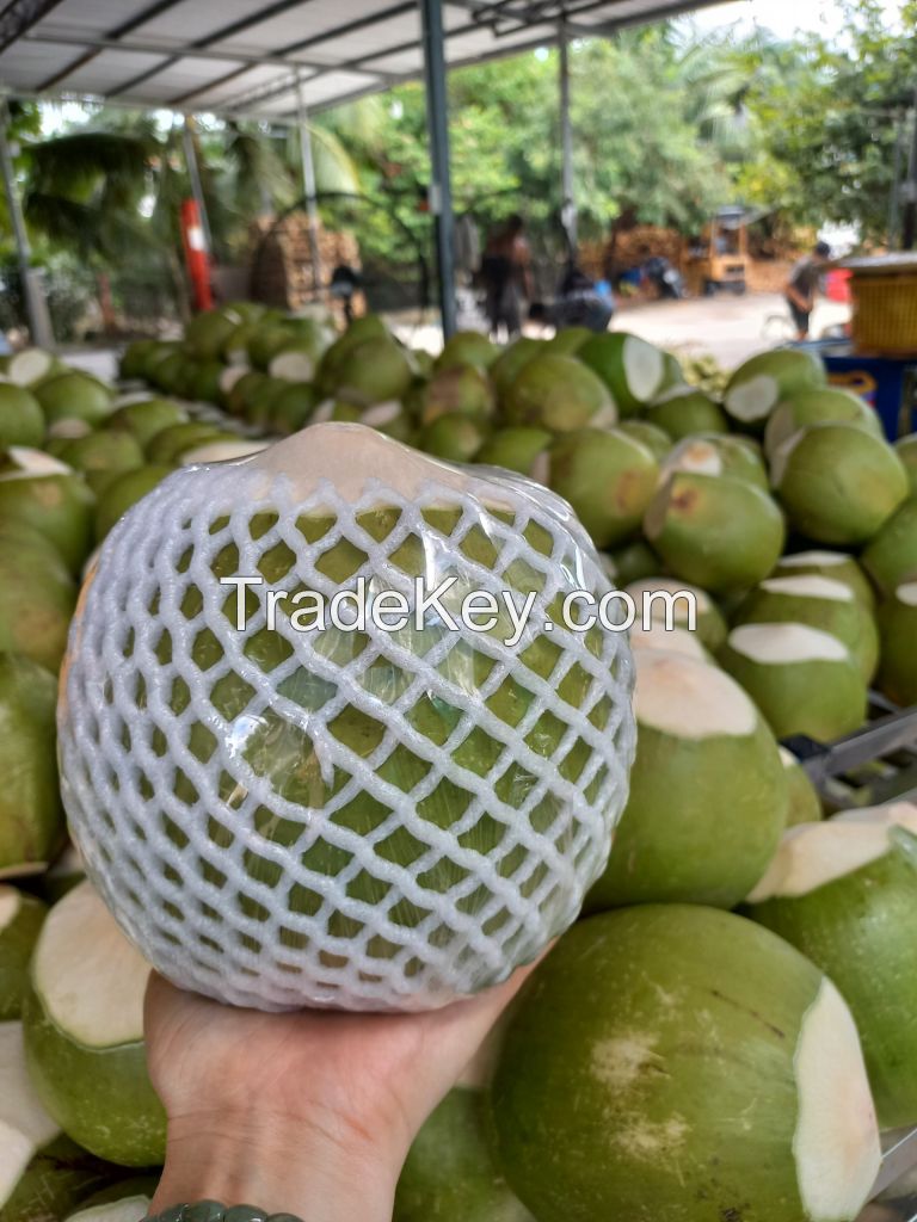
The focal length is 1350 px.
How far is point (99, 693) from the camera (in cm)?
42.3
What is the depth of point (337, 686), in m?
0.40
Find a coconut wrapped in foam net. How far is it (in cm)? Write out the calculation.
Pixel: (343, 727)
Edge pixels: (294, 439), (392, 1006)
Apparent size = √((392 − 294)² + (1006 − 439)²) = 575 px
True size ≈ 17.6 cm
Distance from the camera = focal length × true size ÷ apparent size = 1350 × 17.6 ÷ 575 = 41.3 cm
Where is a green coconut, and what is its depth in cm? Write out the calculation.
Pixel: (93, 1034)
Edge pixels: (66, 895), (117, 1161)
Apparent size = √((117 − 66)² + (1161 − 895)²) = 271 px
True size ≈ 10.0 cm
Distance from the camera = focal length × true size ÷ apparent size = 1350 × 10.0 ÷ 271 = 49.8 cm
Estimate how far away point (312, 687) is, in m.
0.40
